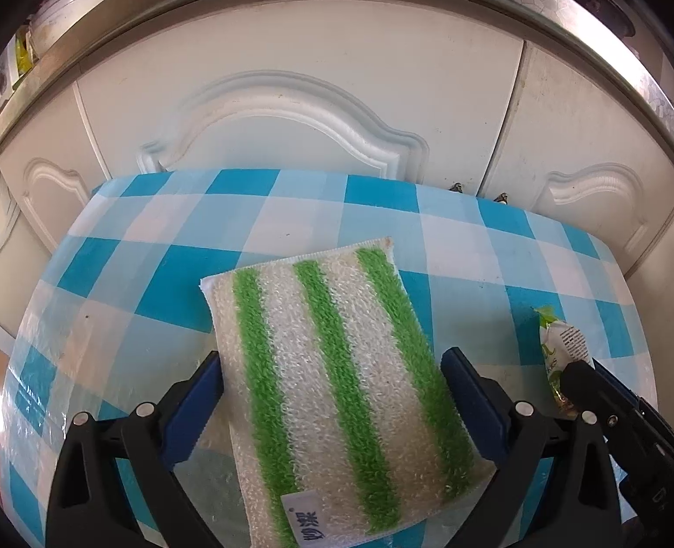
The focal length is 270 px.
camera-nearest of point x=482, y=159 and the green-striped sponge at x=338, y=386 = The green-striped sponge at x=338, y=386.
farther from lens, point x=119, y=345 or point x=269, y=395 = Point x=119, y=345.
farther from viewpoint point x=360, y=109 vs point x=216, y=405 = Point x=360, y=109.
